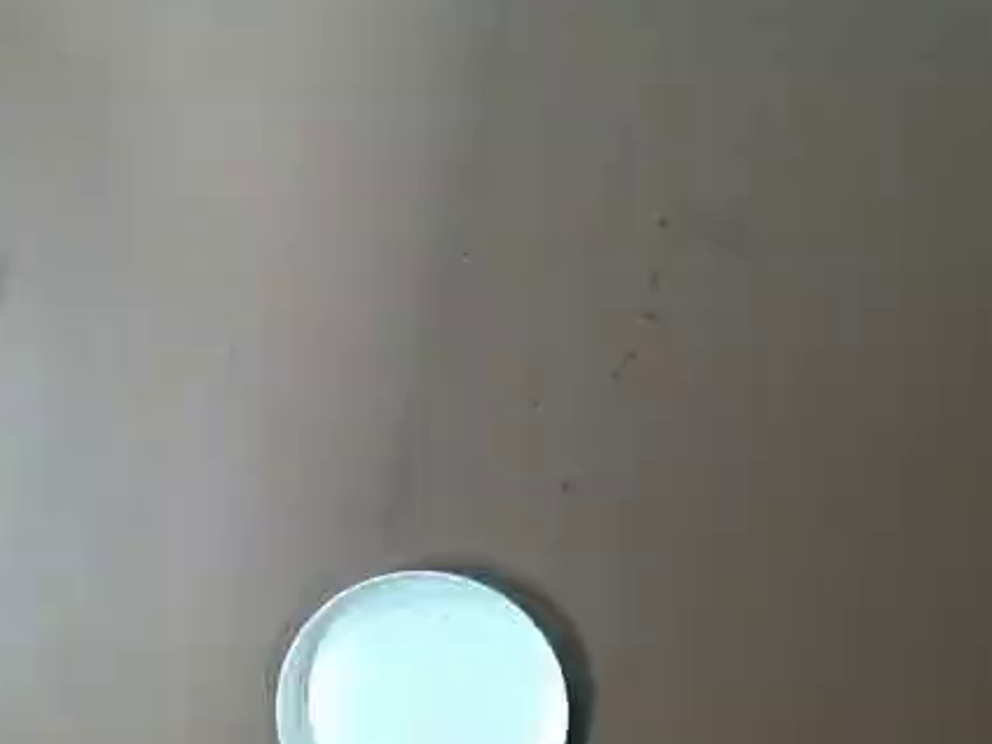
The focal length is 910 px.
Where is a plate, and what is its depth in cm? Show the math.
Position in the image: (424, 679)
Opposite edges: (276, 719), (561, 677)
Apparent span = √((561 - 276)² + (719 - 677)²) = 288 px
Actual span ≈ 18.2 cm
Depth = focal length × actual span / apparent span = 910 × 18.2 / 288 = 57.5 cm
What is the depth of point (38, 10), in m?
0.541
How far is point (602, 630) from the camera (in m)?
0.582
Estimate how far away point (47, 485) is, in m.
0.572
